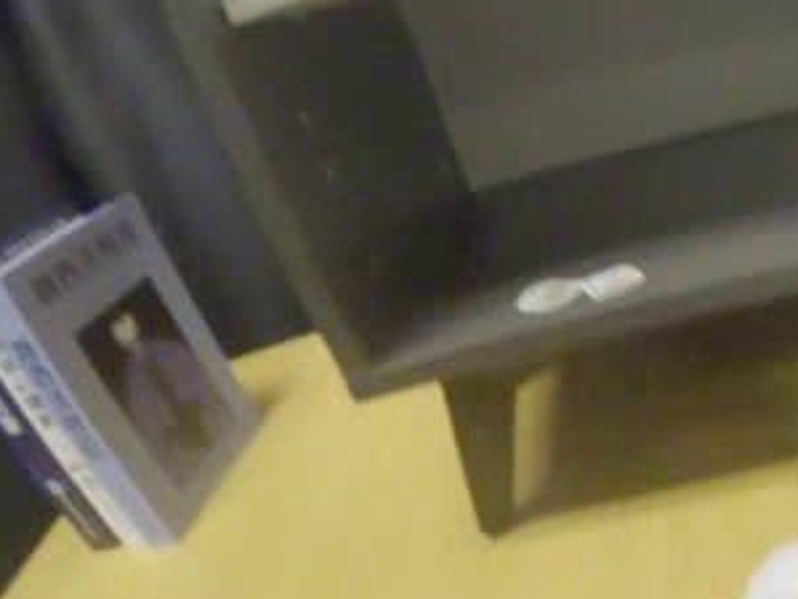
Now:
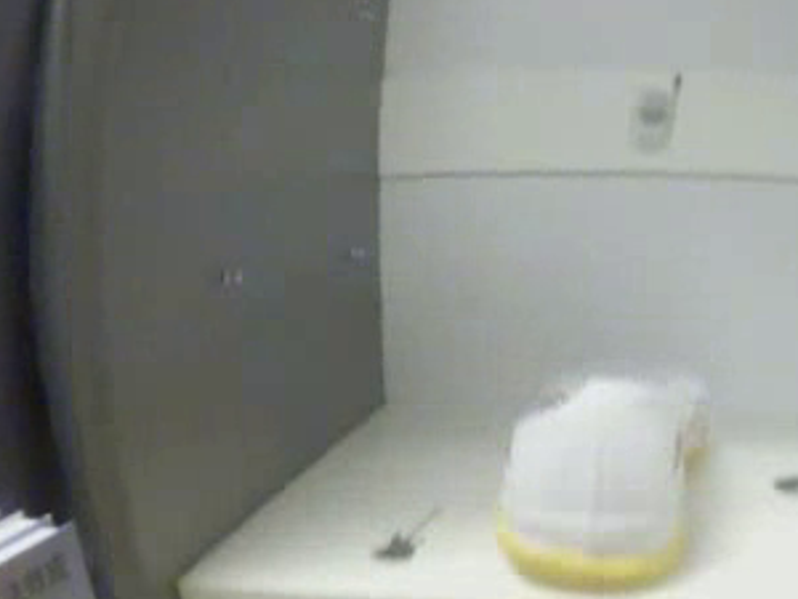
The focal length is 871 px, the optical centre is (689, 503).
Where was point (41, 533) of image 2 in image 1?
[99, 213]
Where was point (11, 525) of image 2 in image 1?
[78, 220]
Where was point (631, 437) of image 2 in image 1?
out of view
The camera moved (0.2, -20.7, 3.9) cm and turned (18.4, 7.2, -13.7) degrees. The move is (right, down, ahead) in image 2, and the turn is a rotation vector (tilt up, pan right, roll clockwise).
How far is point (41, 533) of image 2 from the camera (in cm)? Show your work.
In image 1: (99, 213)
Lens distortion: too large to triangulate
Estimated depth ≈ 47.3 cm
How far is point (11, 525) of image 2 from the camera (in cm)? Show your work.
In image 1: (78, 220)
Lens distortion: too large to triangulate
Estimated depth ≈ 47.1 cm
